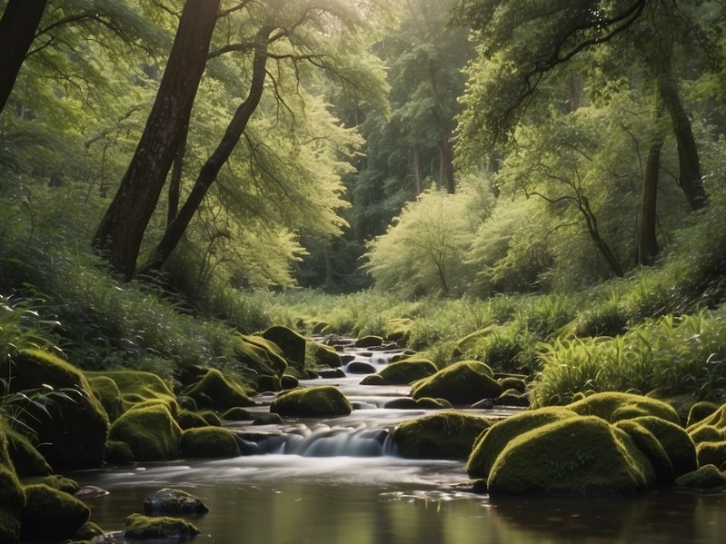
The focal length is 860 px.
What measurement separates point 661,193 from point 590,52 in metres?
9.00

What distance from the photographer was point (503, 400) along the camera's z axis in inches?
564

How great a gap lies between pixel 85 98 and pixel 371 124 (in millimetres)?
39921

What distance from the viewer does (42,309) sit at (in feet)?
34.6

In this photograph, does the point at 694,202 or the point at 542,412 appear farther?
the point at 694,202

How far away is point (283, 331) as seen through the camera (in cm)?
2042

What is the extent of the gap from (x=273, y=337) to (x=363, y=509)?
13.0 metres

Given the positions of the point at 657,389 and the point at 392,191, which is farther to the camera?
the point at 392,191

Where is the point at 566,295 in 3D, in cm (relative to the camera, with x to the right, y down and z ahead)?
(485, 56, 2009)

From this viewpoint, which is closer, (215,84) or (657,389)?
(657,389)

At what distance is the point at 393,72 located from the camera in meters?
49.7

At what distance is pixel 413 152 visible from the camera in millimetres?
49842

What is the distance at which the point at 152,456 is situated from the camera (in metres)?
9.58

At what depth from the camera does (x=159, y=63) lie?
17574 millimetres

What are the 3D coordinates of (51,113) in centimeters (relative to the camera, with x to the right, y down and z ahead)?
(-580, -294, 1653)

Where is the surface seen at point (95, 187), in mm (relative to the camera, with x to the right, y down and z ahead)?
(-6584, -2076, 21745)

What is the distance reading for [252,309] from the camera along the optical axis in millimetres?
22909

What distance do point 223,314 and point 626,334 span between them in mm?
11177

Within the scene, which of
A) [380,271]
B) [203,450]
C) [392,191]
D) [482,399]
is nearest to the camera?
[203,450]

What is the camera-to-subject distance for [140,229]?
1336 cm

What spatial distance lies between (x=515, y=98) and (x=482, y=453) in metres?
6.45

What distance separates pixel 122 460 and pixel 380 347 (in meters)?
18.2

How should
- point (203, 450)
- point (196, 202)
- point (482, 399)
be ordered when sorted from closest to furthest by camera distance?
point (203, 450) → point (482, 399) → point (196, 202)
